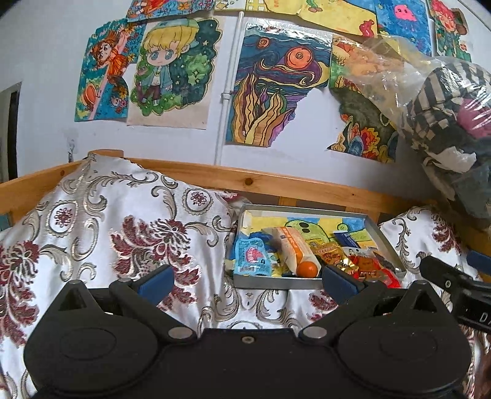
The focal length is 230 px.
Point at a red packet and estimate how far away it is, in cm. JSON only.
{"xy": [373, 270], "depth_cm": 37.0}
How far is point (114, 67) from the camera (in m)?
0.528
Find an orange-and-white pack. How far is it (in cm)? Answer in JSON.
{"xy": [293, 245], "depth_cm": 40.6}
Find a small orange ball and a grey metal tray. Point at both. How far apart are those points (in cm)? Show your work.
Small orange ball: pixel (307, 269), depth ≈ 37.1 cm
Grey metal tray: pixel (276, 281), depth ≈ 37.5 cm
Gap across the image ≈ 5.6 cm
Depth gap = 37.5 - 37.1 = 0.4 cm
Total distance = √(gap across the image² + depth gap²) = √(5.6² + 0.4²) = 5.6 cm
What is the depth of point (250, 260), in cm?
38.9
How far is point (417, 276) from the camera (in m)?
0.379
